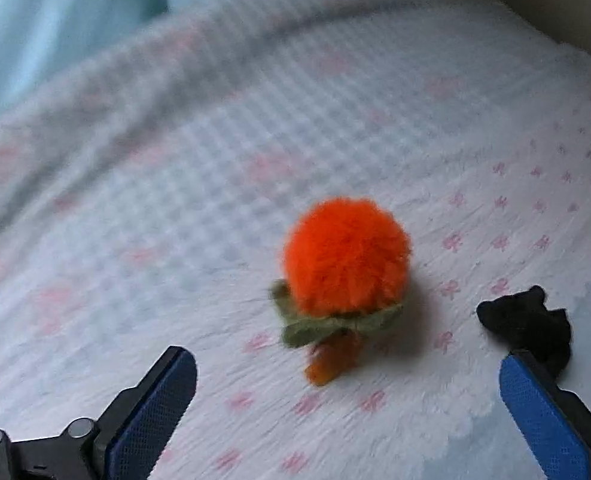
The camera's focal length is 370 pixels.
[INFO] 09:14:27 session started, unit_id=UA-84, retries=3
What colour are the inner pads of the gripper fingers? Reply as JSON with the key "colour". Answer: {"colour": "blue"}
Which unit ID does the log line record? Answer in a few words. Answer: UA-84
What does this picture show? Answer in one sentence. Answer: A robot gripper's two fingers reach over patterned fabric on which lie a fluffy orange ball-shaped item with a green collar and a small black object.
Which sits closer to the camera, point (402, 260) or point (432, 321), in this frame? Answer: Point (402, 260)
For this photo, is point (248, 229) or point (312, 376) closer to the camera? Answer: Point (312, 376)
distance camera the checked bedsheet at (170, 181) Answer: 11.4 inches
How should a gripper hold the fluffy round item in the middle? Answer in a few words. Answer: Gently, without squashing it.
